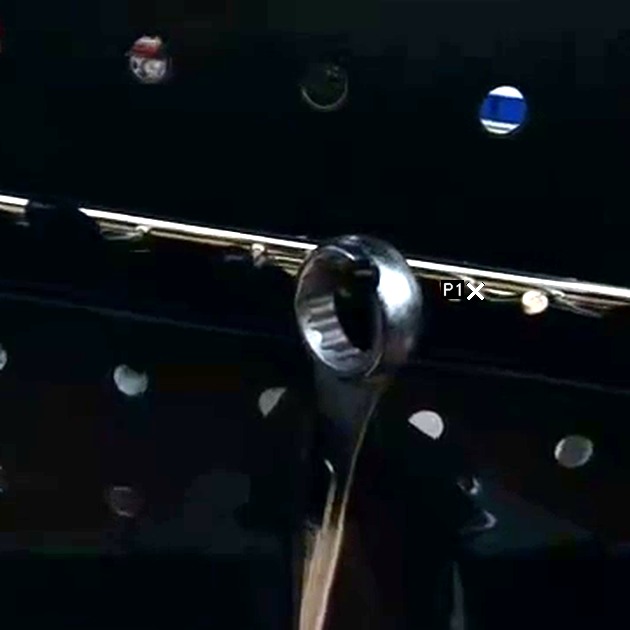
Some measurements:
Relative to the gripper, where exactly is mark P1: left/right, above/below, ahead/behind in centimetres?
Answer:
Right: 3.3 cm, up: 1.9 cm, forward: 1.9 cm
